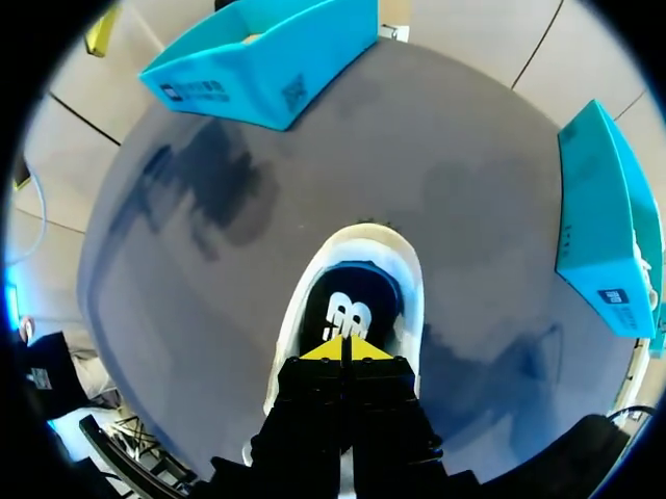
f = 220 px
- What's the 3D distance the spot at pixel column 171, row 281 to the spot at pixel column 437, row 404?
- 369mm
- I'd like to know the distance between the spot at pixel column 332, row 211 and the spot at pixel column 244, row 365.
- 200mm
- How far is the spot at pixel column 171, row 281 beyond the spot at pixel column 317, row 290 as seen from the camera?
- 100mm
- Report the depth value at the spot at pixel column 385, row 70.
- 255mm
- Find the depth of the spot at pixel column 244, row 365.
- 207mm
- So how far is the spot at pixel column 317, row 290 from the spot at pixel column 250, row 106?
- 247mm
